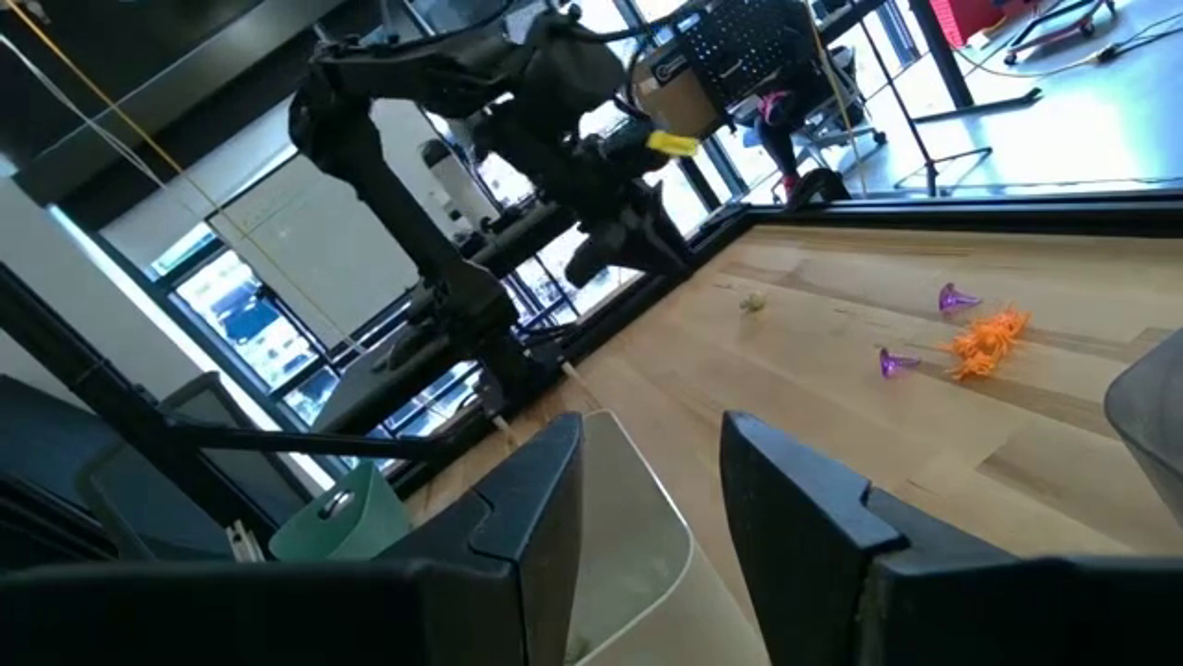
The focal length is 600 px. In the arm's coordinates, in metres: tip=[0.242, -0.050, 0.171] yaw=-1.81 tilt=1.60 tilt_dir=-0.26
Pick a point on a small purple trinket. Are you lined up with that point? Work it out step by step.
Small purple trinket: pixel (893, 363)
Going straight down, the gripper lands: below the picture
Gap right in the picture: about 0.098 m
Gap up in the picture: about 0.266 m
Picture right, in the arm's axes = (cos(yaw), sin(yaw)) = (cos(-1.81), sin(-1.81)) = (-0.237, -0.972)
Picture up, in the arm's axes = (-sin(yaw), cos(yaw)) = (0.972, -0.237)
Move = gap right * picture right + gap up * picture up = 0.098 * (-0.237, -0.972) + 0.266 * (0.972, -0.237) = (0.235, -0.158) m
New position = tip + move = (0.242, -0.050) + (0.235, -0.158) = (0.477, -0.208) m
Length of the move = sqrt(0.235^2 + (-0.158)^2) = 0.283 m
Lined up (within 0.02 m)? 0.283 >= 0.02, so no
